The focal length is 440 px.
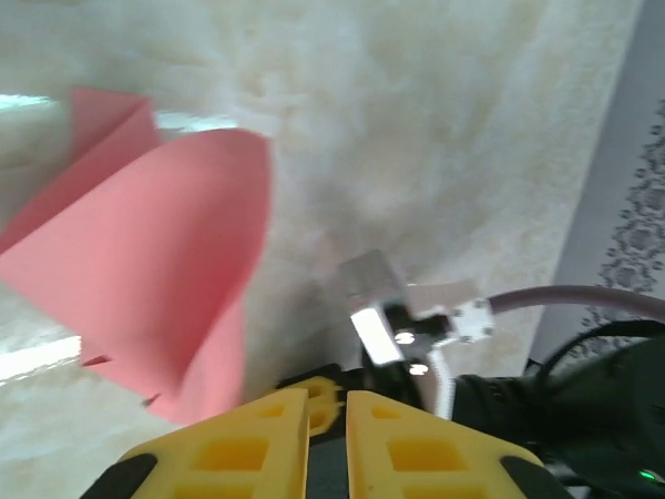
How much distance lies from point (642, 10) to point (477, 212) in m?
0.46

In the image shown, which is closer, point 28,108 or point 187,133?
point 28,108

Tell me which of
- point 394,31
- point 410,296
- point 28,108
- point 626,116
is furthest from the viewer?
point 626,116

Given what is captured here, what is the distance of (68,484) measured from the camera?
17.0 cm

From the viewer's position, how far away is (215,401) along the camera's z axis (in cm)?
19.4

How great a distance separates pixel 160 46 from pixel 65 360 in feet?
0.37

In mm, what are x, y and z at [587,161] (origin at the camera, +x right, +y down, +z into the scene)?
(326, -112, 557)

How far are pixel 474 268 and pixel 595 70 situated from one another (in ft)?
0.88

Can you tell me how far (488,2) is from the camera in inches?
10.78

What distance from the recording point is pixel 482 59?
0.957 feet

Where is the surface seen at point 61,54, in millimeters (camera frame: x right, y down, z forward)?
(-78, -56, 123)

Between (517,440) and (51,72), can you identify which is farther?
(517,440)

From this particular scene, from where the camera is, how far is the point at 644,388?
141 millimetres

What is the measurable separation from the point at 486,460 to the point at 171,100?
0.14 metres

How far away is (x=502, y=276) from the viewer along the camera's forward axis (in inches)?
18.27

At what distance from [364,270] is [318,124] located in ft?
0.24

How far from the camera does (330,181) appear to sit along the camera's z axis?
223mm

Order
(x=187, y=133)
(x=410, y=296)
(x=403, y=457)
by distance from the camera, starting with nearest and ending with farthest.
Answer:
(x=403, y=457)
(x=187, y=133)
(x=410, y=296)

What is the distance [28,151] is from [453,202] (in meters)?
0.27

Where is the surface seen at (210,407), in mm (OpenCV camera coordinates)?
(-55, 71, 193)

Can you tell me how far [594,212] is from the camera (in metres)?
0.66

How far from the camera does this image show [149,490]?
0.179 feet

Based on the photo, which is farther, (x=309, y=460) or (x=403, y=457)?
(x=309, y=460)
